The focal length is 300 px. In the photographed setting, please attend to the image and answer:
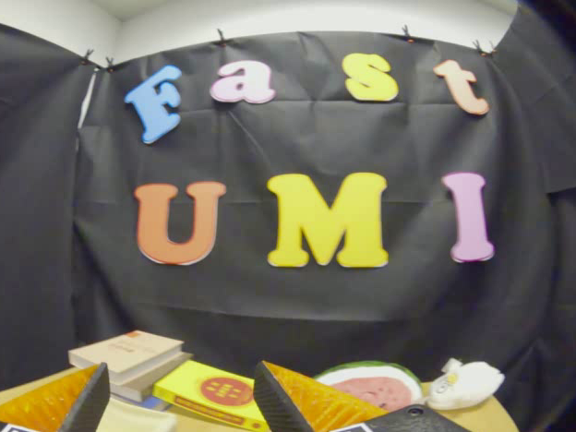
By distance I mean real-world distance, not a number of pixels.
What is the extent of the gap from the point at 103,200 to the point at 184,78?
678mm

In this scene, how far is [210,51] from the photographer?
1.09 m

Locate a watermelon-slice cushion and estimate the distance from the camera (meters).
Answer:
(376,383), 0.515 meters

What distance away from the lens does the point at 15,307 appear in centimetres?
65.3

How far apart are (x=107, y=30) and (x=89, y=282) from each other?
1.82m

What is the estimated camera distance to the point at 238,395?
0.53 metres

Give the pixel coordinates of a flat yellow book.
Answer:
[213,394]

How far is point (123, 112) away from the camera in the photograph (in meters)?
1.08

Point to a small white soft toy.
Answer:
(462,383)

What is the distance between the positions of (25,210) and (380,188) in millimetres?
1231

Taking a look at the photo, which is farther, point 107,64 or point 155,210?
point 107,64

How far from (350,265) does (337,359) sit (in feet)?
1.10

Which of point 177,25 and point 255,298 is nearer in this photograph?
point 255,298

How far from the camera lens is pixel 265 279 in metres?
0.90

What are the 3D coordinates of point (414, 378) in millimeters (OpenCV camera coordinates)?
(315, 378, 511)

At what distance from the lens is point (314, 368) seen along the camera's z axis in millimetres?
819

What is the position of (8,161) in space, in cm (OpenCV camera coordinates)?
(-95.6, -25.8, 69.0)

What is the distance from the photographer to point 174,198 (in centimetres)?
98.3

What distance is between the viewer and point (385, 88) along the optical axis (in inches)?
38.13
